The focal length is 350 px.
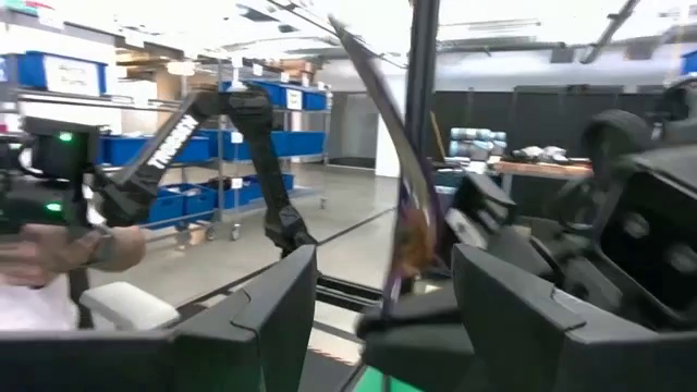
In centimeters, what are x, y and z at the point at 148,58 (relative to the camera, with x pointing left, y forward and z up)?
(250.3, 435.5, 174.2)

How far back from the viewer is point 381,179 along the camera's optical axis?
18.923 feet

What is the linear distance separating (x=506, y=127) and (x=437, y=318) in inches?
170.12

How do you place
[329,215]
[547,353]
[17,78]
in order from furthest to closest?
[329,215], [17,78], [547,353]

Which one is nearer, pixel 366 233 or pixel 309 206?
pixel 366 233

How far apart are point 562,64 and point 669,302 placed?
5235 millimetres

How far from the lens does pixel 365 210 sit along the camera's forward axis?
4963mm

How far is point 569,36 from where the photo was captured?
13.957ft

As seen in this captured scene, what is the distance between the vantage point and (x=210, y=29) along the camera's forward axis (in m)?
4.71

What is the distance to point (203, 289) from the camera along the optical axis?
255.1 cm

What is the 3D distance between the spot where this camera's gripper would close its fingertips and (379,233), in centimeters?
397.7

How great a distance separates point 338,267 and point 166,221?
5.268 ft

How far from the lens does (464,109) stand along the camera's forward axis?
4244mm

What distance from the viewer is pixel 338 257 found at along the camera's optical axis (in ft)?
10.76

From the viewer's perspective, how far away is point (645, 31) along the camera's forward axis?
12.954ft

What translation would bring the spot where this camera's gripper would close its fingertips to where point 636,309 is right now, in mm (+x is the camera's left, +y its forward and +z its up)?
(-92, 15, -21)

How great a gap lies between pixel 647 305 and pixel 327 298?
1.966 feet

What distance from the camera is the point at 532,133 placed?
12.655ft

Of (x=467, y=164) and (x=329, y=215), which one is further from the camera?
(x=329, y=215)

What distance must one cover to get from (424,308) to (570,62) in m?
5.29

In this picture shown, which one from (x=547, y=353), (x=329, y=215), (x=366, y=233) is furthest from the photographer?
(x=329, y=215)

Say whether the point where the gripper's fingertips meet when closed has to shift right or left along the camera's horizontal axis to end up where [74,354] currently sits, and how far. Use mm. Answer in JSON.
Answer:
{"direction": "left", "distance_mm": 38}

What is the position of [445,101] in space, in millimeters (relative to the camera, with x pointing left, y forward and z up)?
(-1197, 4379, 1196)

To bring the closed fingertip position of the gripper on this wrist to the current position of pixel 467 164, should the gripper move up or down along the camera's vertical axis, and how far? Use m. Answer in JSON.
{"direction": "up", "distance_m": 0.266}

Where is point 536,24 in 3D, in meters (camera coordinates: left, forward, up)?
(-2.296, 4.298, 2.135)

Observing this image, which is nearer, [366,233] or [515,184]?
[515,184]

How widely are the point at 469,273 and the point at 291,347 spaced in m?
0.05
